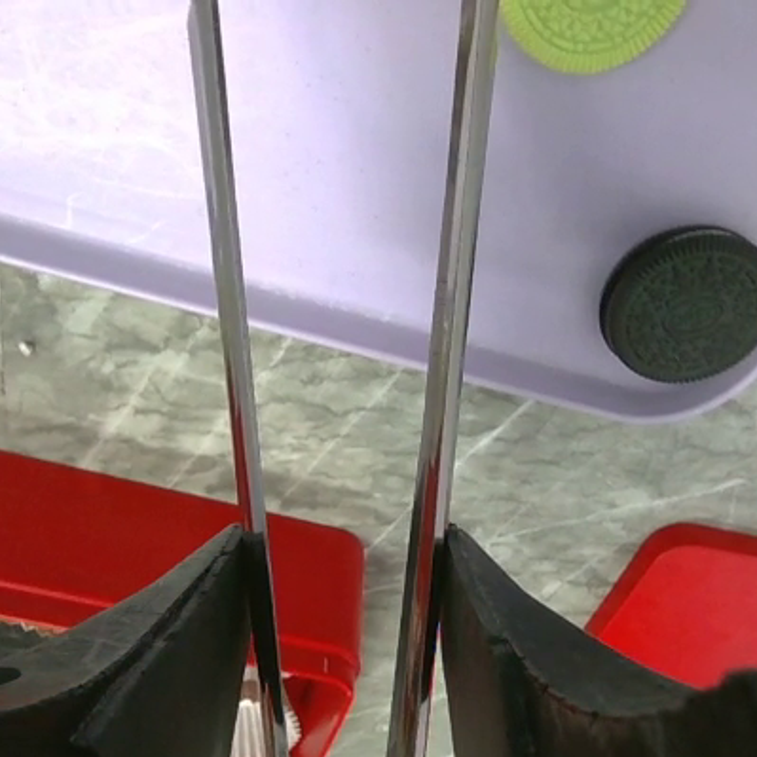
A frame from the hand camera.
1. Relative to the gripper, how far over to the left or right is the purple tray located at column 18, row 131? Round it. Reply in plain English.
Lining my fingers up with the purple tray takes a sideways move of 9 cm to the left.
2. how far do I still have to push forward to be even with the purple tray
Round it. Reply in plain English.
Counting only the direction the gripper points, the purple tray is ahead of the jaw tips by 10 cm.
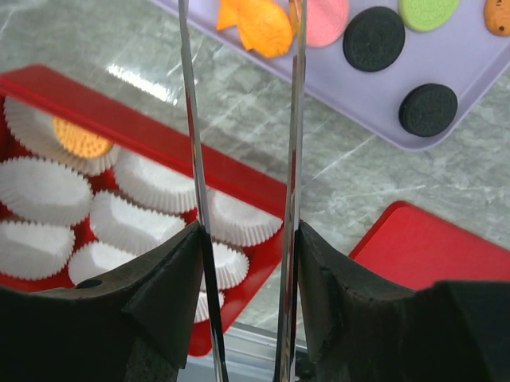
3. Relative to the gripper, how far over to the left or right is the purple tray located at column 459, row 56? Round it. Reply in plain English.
Lining my fingers up with the purple tray takes a sideways move of 17 cm to the right.
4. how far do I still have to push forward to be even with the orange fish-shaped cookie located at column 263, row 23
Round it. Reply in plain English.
Counting only the direction the gripper points, the orange fish-shaped cookie located at column 263, row 23 is ahead of the jaw tips by 15 cm.
